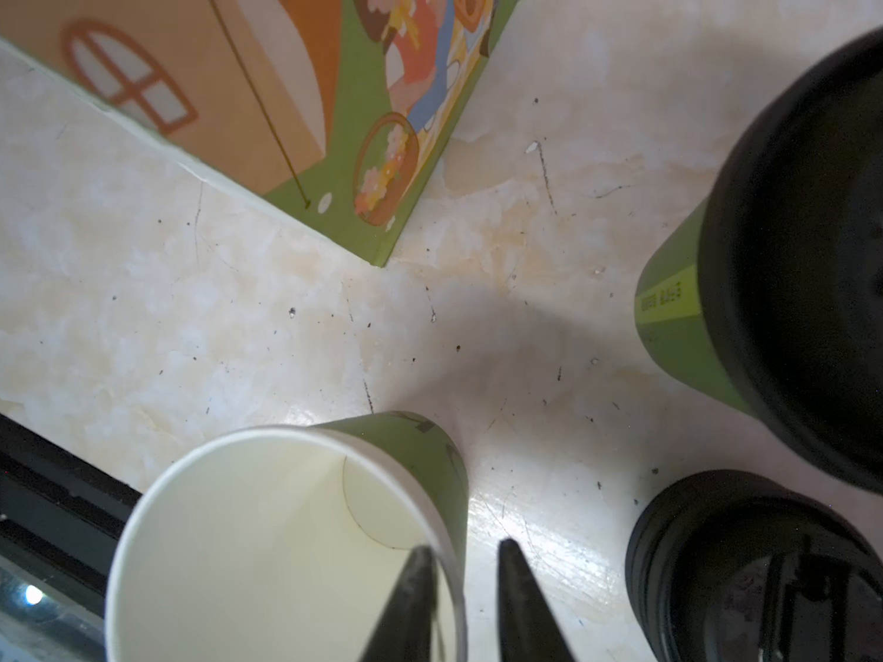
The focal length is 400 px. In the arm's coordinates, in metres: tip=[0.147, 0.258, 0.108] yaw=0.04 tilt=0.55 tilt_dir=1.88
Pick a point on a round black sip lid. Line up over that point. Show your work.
Round black sip lid: pixel (875, 239)
Where the gripper would land: (492, 458)
Gap right in the picture ≈ 0.071 m
Gap up in the picture ≈ 0.061 m
Picture right, in the arm's axes = (cos(yaw), sin(yaw)) = (cos(0.04), sin(0.04)) = (0.999, 0.040)
Picture up, in the arm's axes = (-sin(yaw), cos(yaw)) = (-0.040, 0.999)
Move = gap right × picture right + gap up × picture up = 0.071 × (0.999, 0.040) + 0.061 × (-0.040, 0.999) = (0.068, 0.064) m
Target = tip + move = (0.147, 0.258) + (0.068, 0.064) = (0.215, 0.322) m
Distance to move = √(0.068² + 0.064²) = 0.093 m
Lined up before moving (within 0.02 m)? 0.093 ≥ 0.02, so no
